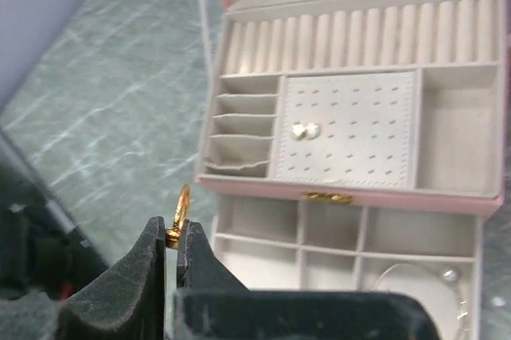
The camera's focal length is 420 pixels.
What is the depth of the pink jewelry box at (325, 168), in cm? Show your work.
Actual span ≈ 22.5 cm
Endpoints: (196, 168), (502, 168)
Span in the image = 502 - 196 = 306 px
Distance from the camera = focal length * actual span / span in the image = 420 * 22.5 / 306 = 30.9 cm
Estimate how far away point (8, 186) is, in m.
0.163
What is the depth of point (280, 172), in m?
0.349
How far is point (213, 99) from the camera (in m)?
0.389
